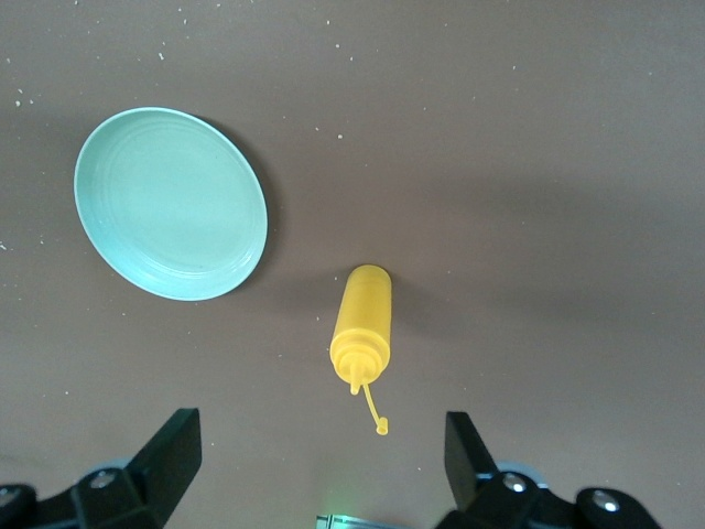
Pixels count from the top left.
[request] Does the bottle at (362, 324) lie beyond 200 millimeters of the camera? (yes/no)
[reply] Yes.
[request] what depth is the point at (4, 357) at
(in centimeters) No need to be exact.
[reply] 56 centimeters.
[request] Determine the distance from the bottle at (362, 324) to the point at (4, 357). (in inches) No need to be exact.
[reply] 21 inches.
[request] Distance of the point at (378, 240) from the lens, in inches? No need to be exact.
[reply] 17 inches.
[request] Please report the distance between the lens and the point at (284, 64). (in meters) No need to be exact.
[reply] 0.39 meters.
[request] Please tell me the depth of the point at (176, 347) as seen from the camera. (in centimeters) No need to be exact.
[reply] 53 centimeters.
